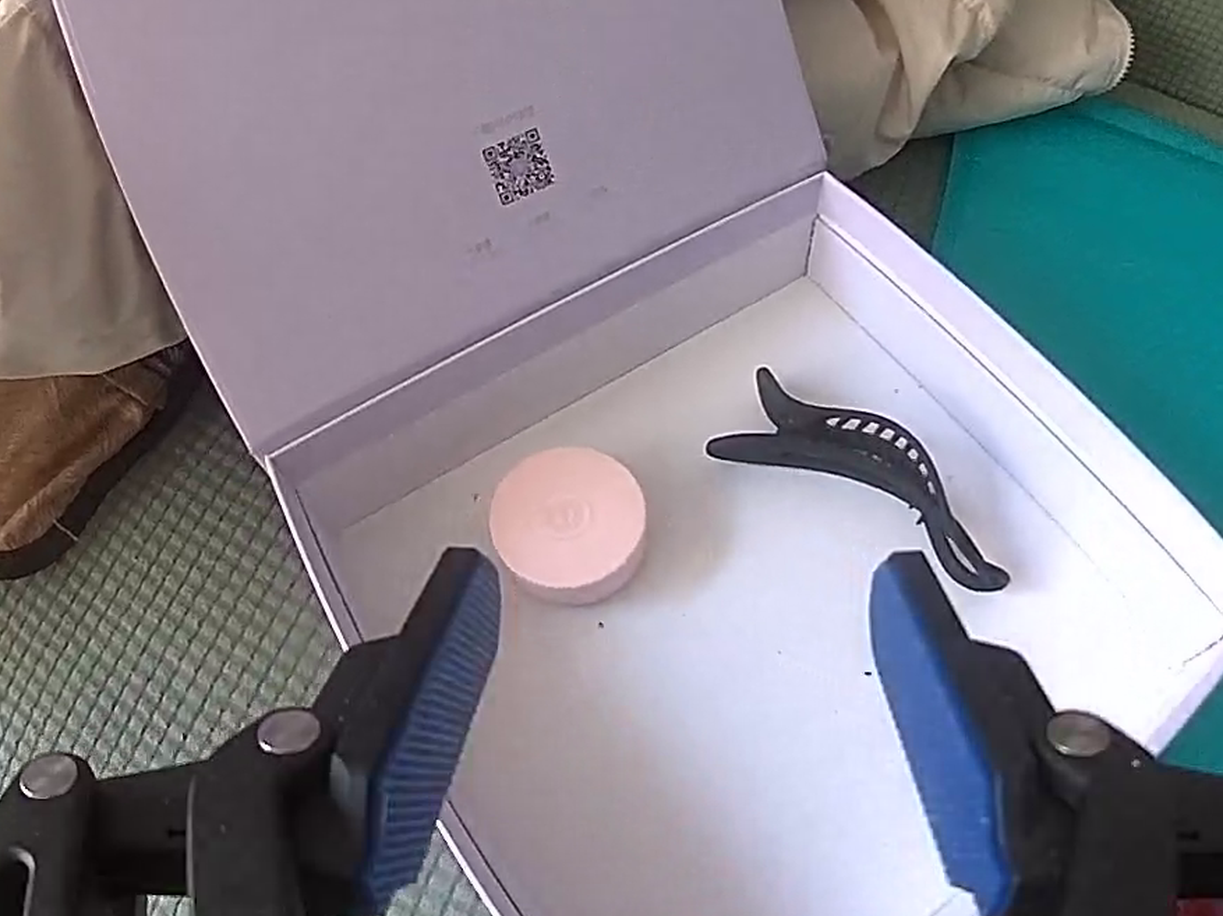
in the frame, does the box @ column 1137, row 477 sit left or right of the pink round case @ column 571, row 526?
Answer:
right
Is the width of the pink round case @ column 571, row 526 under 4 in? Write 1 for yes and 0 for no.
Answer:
1
